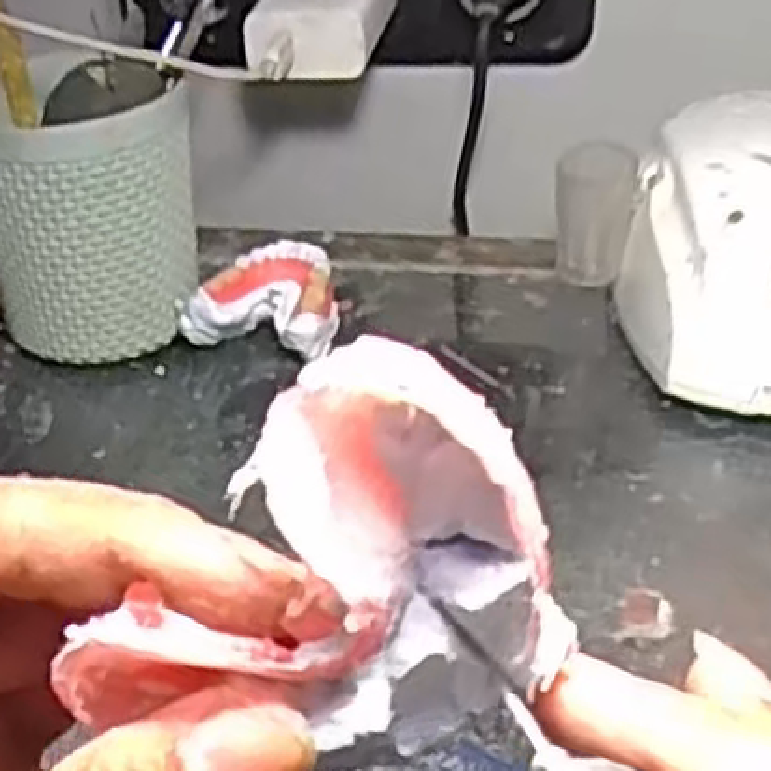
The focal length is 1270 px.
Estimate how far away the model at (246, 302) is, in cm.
54.8
